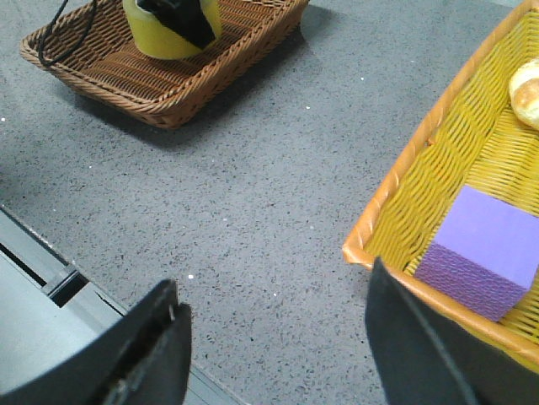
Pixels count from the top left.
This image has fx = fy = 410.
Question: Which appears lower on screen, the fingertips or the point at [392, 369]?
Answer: The point at [392, 369]

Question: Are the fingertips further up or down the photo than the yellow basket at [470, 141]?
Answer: Down

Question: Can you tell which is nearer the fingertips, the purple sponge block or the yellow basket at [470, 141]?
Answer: The purple sponge block

